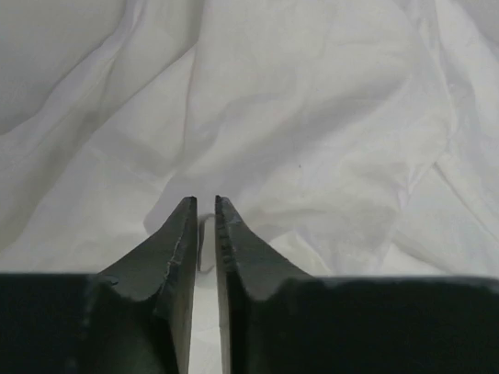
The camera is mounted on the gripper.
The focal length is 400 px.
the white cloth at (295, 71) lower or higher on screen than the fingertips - higher
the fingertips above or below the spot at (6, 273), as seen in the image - above
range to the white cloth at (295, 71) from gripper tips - 111 millimetres
